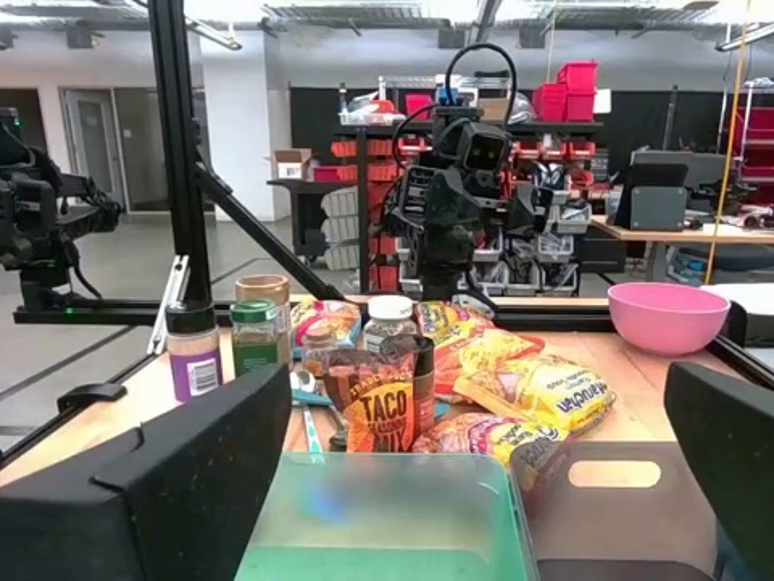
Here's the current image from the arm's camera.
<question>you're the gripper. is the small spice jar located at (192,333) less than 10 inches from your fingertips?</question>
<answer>nope</answer>
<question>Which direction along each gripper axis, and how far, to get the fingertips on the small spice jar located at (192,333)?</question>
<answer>left 9.0 inches, down 5.9 inches, forward 13.6 inches</answer>
